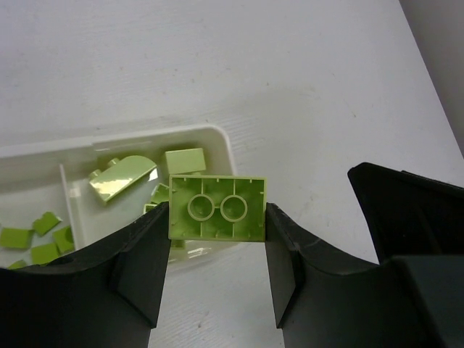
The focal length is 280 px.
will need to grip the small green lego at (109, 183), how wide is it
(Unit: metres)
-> 0.023m
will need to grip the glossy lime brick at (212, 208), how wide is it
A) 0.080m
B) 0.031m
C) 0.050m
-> B
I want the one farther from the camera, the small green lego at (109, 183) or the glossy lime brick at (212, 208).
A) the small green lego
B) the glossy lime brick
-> A
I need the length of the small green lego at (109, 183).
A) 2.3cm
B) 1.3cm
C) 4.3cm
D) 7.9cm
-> C
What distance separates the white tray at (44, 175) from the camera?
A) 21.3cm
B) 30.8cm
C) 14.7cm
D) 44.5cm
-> A
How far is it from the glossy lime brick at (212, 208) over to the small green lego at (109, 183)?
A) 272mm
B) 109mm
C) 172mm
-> B
